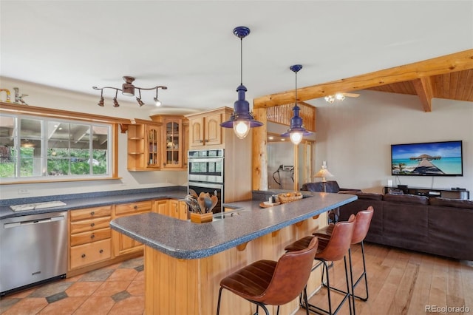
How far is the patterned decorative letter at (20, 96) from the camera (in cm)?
317.0
